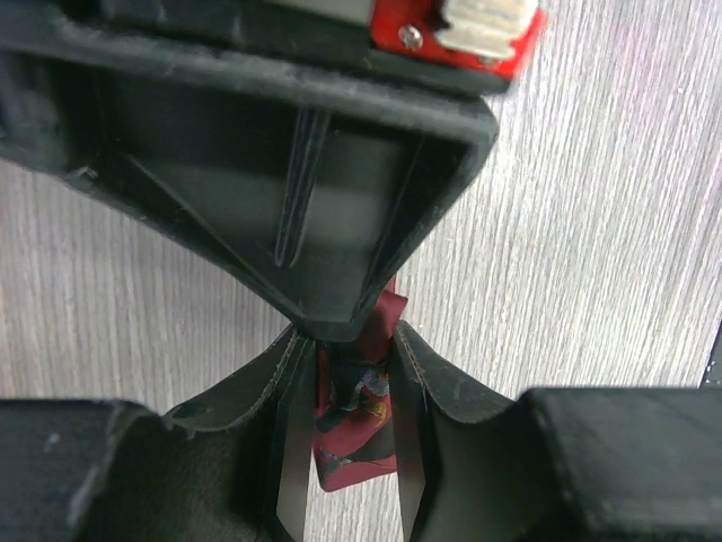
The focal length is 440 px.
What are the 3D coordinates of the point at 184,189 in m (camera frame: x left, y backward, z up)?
(0.032, -0.079, 0.015)

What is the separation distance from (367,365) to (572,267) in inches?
4.57

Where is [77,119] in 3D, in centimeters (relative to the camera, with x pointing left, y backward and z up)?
(4.1, -6.3, 2.2)

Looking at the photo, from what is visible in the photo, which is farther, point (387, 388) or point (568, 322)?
point (568, 322)

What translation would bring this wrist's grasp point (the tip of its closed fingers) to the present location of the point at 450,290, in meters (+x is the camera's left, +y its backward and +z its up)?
(-0.042, -0.045, 0.011)

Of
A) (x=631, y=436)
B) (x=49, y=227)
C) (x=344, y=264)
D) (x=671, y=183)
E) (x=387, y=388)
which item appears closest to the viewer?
(x=631, y=436)

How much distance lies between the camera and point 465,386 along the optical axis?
88mm

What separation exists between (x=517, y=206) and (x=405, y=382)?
0.399 feet

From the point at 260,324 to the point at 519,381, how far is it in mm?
124

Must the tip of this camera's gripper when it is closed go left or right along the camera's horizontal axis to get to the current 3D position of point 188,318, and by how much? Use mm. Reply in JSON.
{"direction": "left", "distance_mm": 68}

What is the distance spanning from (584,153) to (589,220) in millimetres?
30

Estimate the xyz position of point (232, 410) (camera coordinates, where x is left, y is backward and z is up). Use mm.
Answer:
(21, -73, -23)

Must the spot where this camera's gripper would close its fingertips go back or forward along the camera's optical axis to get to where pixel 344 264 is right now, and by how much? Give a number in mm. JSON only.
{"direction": "back", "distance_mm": 53}

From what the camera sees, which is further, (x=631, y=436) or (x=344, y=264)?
(x=344, y=264)

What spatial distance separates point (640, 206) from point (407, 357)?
0.505 feet

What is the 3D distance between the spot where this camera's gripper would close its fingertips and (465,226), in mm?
72

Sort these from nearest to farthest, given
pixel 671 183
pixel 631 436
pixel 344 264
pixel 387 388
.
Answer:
1. pixel 631 436
2. pixel 344 264
3. pixel 387 388
4. pixel 671 183

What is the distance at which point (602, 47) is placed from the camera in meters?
0.18

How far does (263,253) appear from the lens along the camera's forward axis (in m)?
0.09

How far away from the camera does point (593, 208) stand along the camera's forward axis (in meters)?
0.19

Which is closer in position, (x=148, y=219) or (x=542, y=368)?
(x=148, y=219)

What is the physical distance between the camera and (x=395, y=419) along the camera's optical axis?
0.12 metres

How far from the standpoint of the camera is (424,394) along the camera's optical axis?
0.08m

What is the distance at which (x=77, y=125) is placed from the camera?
6.3 cm

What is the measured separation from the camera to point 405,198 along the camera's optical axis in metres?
0.08

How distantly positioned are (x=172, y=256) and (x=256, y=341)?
48mm

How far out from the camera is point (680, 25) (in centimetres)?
17.9
